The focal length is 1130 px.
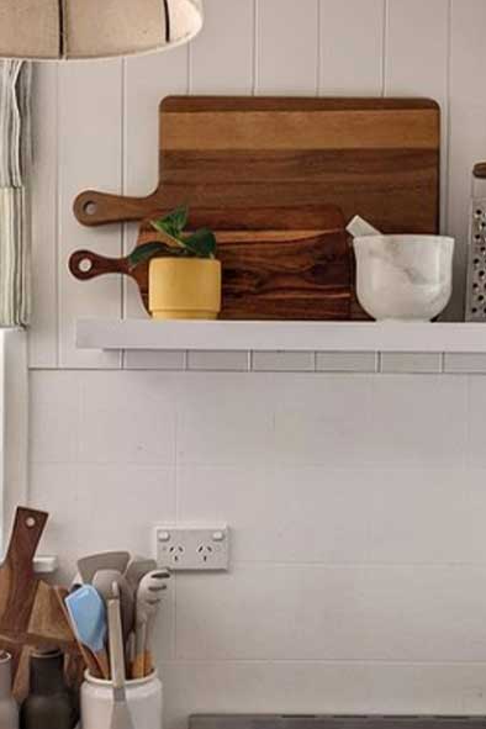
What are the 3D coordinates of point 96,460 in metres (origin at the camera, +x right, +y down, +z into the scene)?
(-0.25, 0.16, 1.91)

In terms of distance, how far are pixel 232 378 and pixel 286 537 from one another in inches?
11.2

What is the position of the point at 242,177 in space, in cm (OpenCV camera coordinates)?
(0, -31, 188)

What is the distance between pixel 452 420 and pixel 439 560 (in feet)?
0.78

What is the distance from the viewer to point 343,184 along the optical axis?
1891 millimetres

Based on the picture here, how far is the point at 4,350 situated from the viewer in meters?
1.89

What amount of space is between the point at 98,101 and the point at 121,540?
745 millimetres

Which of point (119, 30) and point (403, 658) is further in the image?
point (403, 658)

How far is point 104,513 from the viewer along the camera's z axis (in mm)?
1915

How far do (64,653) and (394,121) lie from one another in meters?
1.03

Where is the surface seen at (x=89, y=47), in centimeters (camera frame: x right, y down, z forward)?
(-16, -34, 119)

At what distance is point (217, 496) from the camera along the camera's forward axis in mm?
1921

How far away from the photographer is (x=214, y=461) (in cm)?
192

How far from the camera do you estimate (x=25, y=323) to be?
1.88 m

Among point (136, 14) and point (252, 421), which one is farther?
point (252, 421)

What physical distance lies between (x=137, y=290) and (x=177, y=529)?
0.41m

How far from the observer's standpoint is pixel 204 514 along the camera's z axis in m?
1.92

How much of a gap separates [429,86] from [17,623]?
1127 millimetres

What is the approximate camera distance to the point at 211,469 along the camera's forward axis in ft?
6.30

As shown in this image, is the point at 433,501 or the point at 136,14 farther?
the point at 433,501

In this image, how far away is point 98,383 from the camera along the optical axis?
6.25ft
